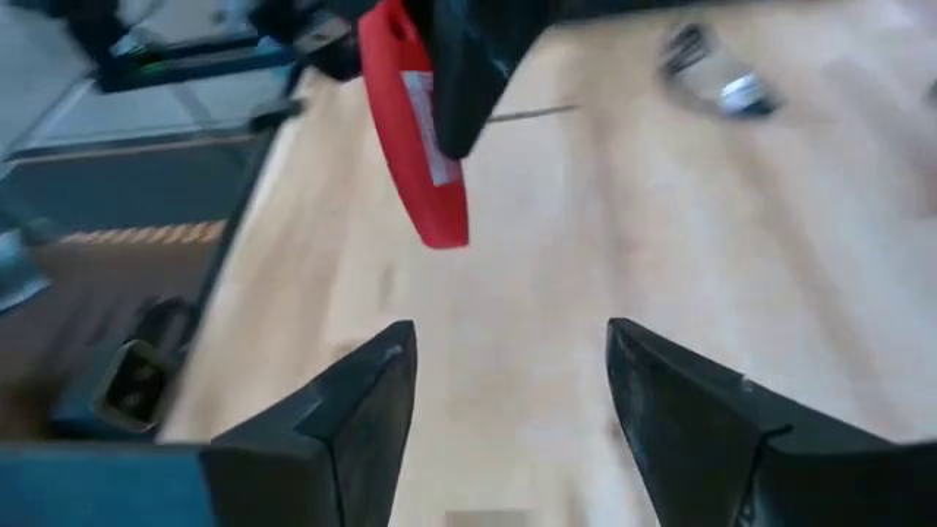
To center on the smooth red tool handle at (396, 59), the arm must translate left.
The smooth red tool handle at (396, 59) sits 13.9 cm from the camera.
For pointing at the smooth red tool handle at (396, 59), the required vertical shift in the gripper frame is up.
